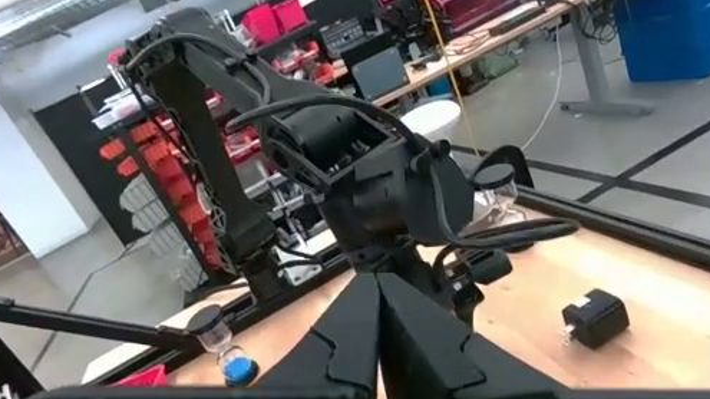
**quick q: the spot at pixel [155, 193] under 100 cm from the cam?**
No

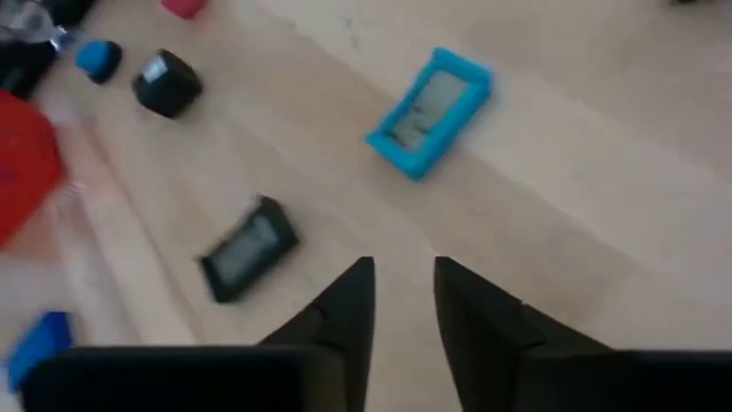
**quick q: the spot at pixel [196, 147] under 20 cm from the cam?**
No

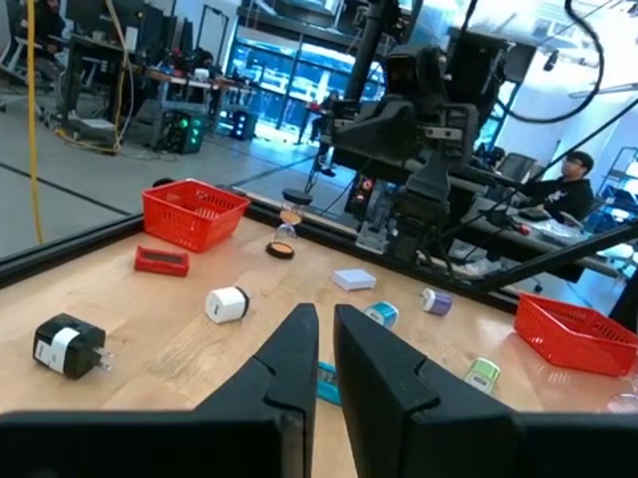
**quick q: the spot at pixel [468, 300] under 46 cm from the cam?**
No

